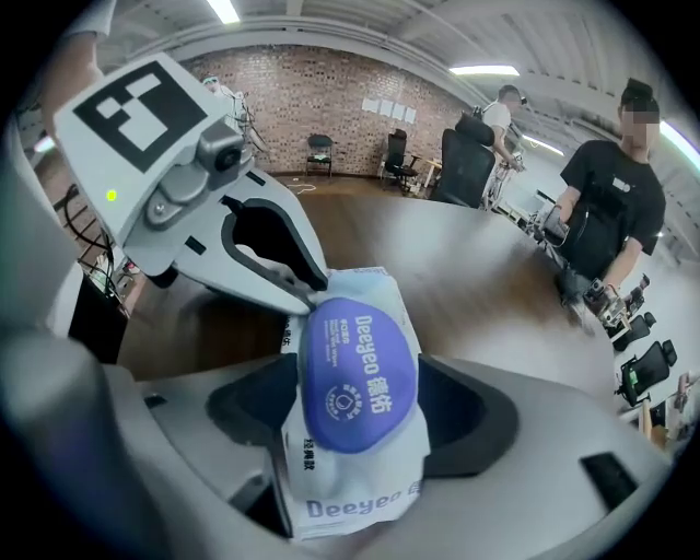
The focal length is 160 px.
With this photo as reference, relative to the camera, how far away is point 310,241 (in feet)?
0.44

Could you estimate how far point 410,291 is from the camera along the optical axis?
0.663ft

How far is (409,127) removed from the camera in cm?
267.3

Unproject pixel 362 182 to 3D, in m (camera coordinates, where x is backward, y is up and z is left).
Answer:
(-3.110, 1.904, -0.216)

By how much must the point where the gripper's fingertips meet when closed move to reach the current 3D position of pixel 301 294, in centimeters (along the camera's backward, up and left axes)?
(-1.7, 3.8, 3.2)

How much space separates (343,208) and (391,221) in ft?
0.33

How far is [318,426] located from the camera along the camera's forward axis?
79 millimetres

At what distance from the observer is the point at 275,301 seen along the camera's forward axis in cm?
10.8

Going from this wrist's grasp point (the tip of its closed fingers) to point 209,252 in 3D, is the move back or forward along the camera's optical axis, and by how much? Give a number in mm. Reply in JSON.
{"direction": "back", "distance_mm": 26}

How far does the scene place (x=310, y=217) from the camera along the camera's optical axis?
11.27 inches

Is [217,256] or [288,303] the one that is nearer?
[217,256]

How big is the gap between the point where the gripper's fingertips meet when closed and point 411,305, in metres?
0.11

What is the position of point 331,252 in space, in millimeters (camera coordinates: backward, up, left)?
(-229, 32, 28)

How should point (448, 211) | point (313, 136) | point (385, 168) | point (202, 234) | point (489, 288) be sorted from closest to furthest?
1. point (202, 234)
2. point (489, 288)
3. point (448, 211)
4. point (313, 136)
5. point (385, 168)

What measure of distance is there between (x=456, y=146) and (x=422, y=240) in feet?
3.61

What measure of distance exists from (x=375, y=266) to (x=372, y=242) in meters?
0.06

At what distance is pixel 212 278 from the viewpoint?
0.269 feet

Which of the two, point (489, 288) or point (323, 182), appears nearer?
point (489, 288)

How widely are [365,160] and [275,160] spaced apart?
181.5 cm

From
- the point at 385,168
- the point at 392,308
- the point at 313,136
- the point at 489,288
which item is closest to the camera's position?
the point at 392,308

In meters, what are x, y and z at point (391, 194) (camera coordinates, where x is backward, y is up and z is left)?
(-2.906, 1.538, -0.741)

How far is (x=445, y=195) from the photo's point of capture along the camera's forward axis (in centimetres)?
80.5

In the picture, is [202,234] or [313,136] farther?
[313,136]

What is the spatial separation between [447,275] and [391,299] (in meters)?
0.14

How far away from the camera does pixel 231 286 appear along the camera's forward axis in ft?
0.29

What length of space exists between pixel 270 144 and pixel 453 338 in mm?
3558

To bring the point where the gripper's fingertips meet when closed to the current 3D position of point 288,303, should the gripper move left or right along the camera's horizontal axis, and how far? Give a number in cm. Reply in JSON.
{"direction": "left", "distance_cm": 4.0}
